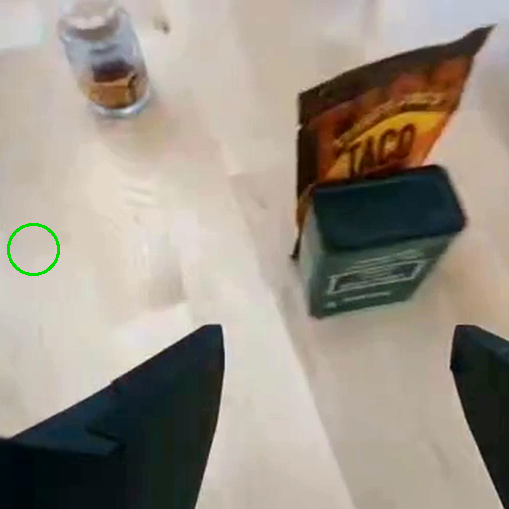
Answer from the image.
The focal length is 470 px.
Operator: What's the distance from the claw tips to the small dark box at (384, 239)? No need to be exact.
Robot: about 0.08 m
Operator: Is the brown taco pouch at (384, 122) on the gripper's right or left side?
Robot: right
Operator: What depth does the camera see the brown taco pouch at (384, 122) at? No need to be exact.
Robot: about 0.18 m
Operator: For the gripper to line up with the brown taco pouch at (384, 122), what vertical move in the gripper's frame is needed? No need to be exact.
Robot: 0.04 m up
